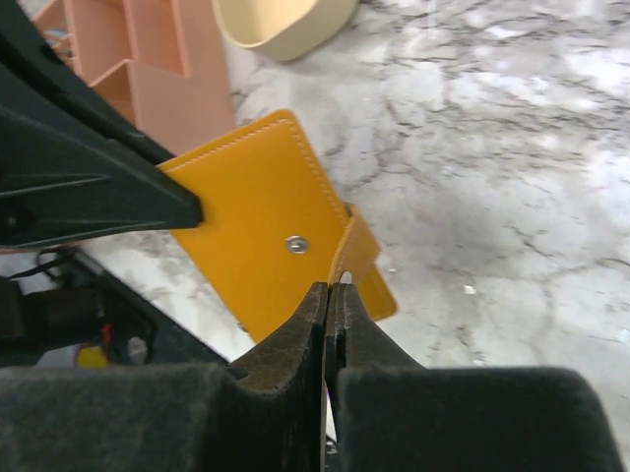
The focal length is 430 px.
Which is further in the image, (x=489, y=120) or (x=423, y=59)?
(x=423, y=59)

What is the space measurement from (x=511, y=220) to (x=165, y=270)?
0.325m

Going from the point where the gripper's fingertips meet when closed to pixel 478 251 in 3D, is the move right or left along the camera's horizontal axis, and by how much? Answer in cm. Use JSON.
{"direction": "right", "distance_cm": 9.1}

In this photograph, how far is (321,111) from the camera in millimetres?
309

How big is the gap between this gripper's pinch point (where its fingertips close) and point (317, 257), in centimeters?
1.7

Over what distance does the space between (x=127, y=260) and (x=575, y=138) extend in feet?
1.400

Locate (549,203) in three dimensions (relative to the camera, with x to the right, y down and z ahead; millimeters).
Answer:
(129, -18, 222)

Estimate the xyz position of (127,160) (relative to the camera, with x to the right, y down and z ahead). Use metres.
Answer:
(-0.070, -0.028, 0.167)

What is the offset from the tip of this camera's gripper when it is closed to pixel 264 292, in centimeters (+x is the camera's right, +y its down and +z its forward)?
(-2.6, 0.3, 1.8)

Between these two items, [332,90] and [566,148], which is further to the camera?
[332,90]

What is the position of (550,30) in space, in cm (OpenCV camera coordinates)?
(12.7, -11.1, 21.7)

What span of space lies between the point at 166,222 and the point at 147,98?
156mm

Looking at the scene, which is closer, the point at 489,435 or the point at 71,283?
the point at 489,435

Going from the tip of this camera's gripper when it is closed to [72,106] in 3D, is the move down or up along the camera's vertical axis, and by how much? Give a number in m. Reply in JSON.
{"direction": "up", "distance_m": 0.068}

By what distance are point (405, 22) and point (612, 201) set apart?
0.164m

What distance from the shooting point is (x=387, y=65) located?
0.276m

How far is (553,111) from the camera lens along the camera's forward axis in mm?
219

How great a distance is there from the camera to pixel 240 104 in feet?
1.170

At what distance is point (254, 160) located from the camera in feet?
0.519

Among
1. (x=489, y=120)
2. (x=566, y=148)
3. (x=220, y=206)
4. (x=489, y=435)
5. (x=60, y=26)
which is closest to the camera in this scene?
(x=489, y=435)

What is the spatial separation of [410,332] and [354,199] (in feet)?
0.323

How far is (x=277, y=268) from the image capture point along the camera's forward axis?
0.164 m

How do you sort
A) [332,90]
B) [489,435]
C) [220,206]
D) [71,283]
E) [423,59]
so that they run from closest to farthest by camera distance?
[489,435], [220,206], [423,59], [332,90], [71,283]

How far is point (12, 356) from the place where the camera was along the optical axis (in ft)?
1.338

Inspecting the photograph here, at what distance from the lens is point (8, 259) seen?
523 millimetres

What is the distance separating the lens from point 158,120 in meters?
0.302
